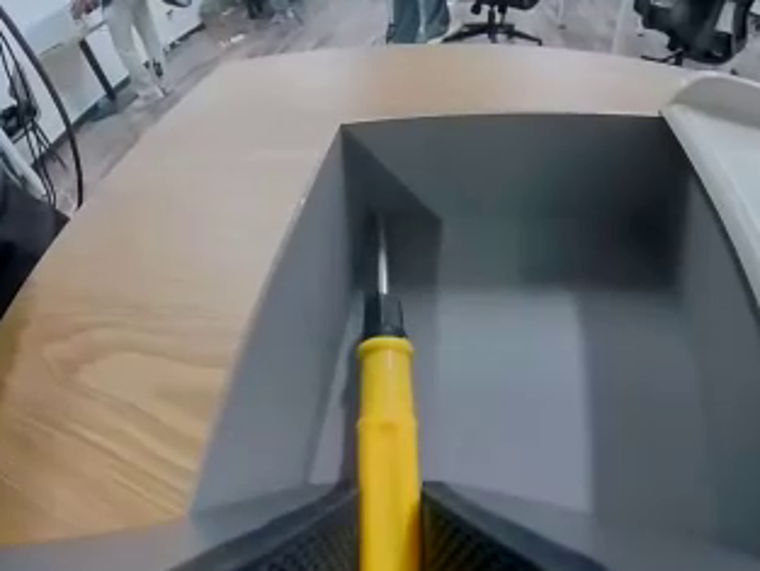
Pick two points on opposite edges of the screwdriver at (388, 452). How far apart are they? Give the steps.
True size ~ 2.0 cm
Endpoints: (355, 454), (418, 451)
Apparent size = sqrt((418 - 355)**2 + (454 - 451)**2) = 63 px
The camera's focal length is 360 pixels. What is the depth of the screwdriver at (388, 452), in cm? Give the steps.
Distance = focal length * true size / apparent size = 360 * 2.0 / 63 = 11.4 cm
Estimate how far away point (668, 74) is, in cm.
26.9
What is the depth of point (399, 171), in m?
0.146
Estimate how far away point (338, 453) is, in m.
0.120
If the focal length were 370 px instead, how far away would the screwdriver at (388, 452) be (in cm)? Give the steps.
Distance = focal length * true size / apparent size = 370 * 2.0 / 63 = 11.7 cm
